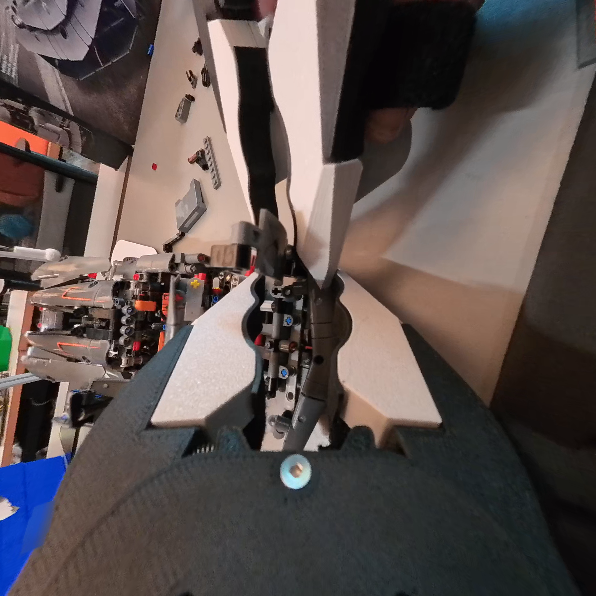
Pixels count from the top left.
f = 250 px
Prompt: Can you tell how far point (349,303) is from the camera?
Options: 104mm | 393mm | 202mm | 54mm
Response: 104mm

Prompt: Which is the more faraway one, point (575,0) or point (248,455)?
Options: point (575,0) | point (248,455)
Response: point (575,0)

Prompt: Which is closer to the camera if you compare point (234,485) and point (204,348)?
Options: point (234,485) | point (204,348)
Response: point (234,485)

